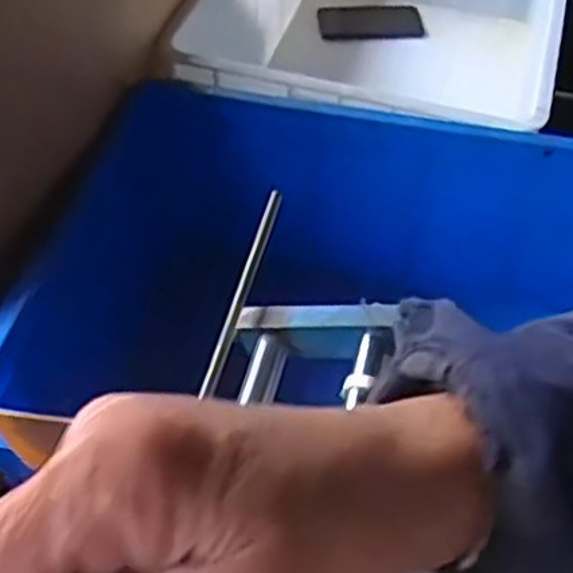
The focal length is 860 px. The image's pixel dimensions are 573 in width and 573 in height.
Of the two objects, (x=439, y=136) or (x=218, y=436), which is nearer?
(x=218, y=436)

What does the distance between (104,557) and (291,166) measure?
76.7cm

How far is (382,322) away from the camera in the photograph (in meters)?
0.40

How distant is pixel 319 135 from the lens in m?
0.88

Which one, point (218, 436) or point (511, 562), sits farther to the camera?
point (511, 562)

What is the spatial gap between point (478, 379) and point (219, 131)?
723 mm

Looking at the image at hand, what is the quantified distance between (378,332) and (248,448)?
22.9 centimetres

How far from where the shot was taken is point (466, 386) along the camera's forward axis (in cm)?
21.3

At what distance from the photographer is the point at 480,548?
0.21 meters

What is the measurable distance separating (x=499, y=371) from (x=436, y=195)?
72.2cm

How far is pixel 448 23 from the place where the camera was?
136.0cm

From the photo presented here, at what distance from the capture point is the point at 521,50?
137.9 cm

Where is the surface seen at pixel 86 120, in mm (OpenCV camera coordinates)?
(-192, -160, 838)

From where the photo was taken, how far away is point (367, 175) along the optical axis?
0.91 m

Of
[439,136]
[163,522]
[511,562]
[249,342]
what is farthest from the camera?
[439,136]

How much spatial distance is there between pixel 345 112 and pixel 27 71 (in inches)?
11.72

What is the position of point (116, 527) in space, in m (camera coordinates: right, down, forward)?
(-0.033, 0.047, 0.168)

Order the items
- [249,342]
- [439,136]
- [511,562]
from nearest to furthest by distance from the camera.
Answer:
[511,562]
[249,342]
[439,136]

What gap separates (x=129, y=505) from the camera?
0.548 feet

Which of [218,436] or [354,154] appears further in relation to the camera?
[354,154]

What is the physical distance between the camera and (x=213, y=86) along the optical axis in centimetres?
89.0

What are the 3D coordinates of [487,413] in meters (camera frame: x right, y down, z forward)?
(0.049, 0.031, 0.205)
